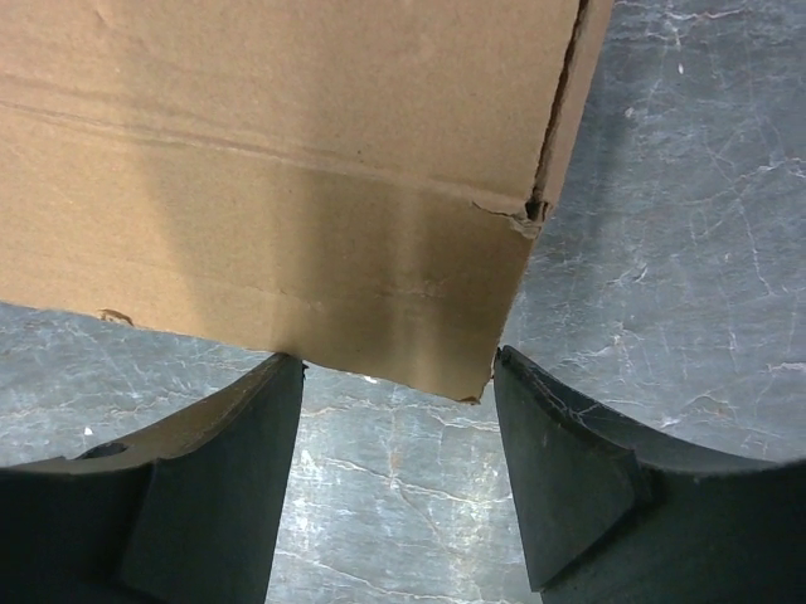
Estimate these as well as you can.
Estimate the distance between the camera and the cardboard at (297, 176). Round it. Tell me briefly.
Roughly 4 inches.
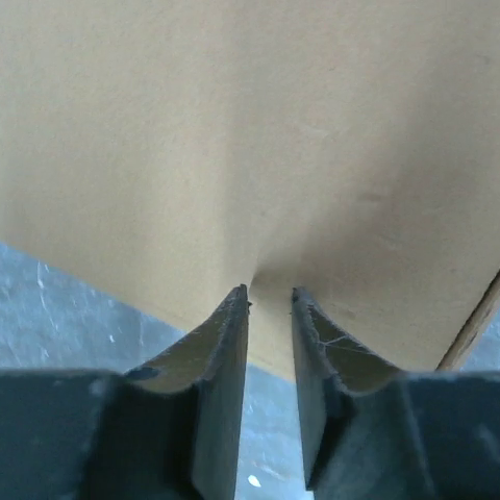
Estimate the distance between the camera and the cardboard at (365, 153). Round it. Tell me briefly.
Roughly 5 inches.
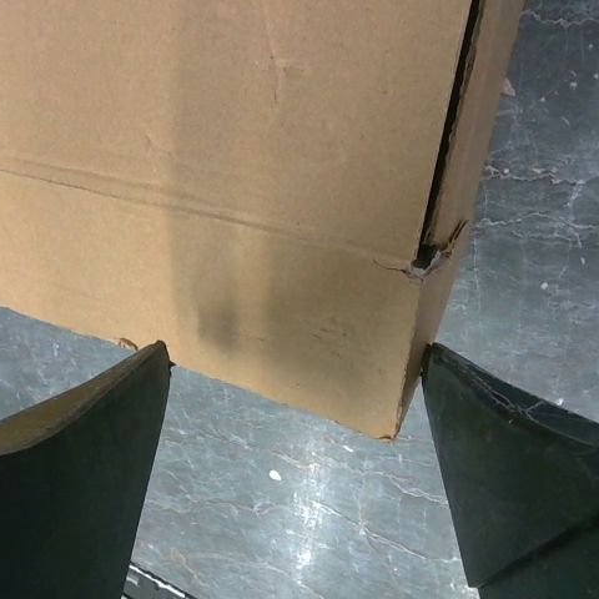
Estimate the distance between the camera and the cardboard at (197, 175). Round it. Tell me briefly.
Roughly 5 inches.
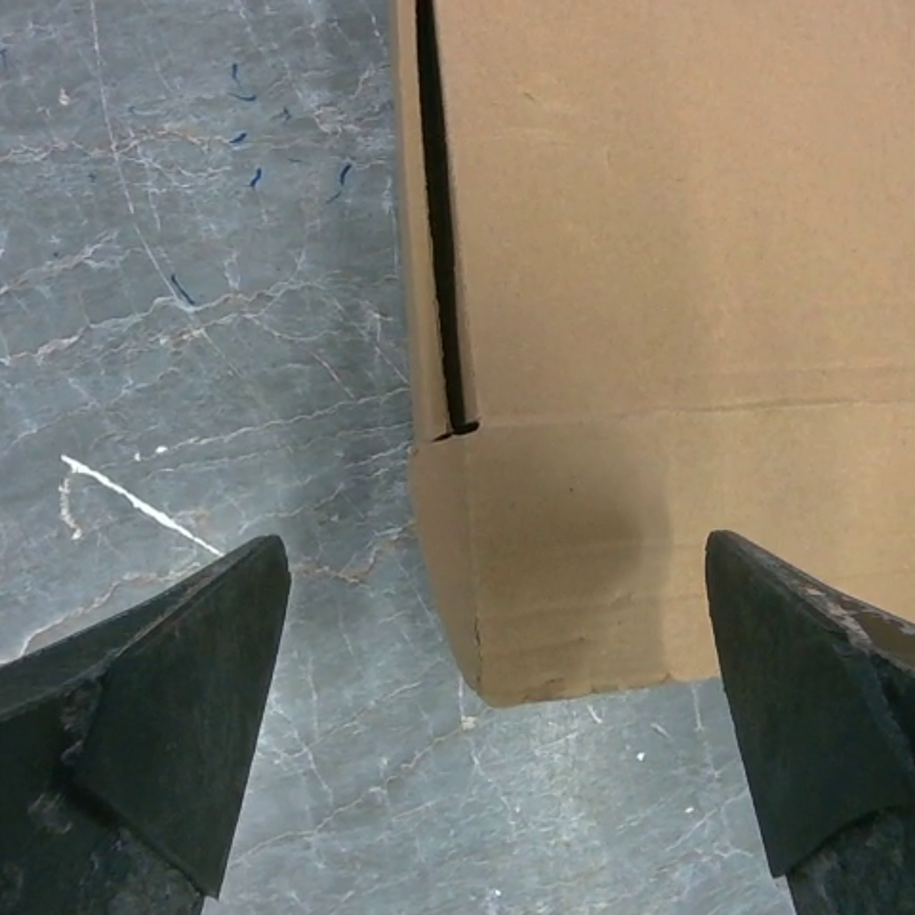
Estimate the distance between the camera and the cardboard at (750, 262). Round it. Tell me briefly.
Roughly 7 inches.
